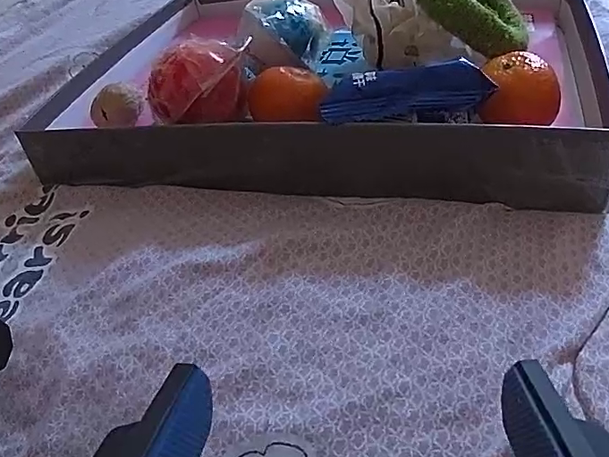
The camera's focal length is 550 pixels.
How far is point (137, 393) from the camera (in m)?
0.163
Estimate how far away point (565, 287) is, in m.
0.178
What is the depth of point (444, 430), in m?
0.145
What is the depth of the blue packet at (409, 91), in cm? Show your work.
Actual size ≈ 6.8 cm
Endpoints: (322, 102), (492, 81)
Size in the image = √((492 − 322)² + (102 − 81)²) = 171 px
Depth = focal length × actual size ÷ size in the image = 550 × 6.8 ÷ 171 = 21.9 cm
